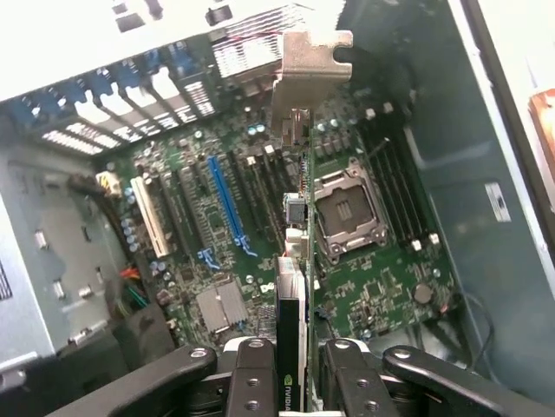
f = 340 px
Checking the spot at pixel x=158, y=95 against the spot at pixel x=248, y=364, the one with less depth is the spot at pixel x=248, y=364.
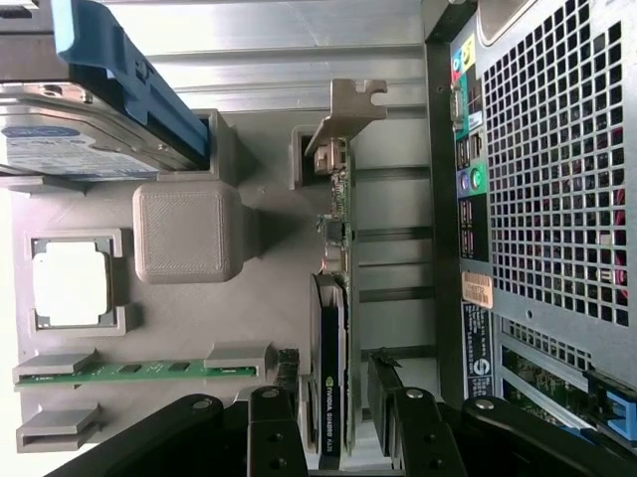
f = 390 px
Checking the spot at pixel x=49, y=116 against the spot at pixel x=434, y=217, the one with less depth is the spot at pixel x=49, y=116.
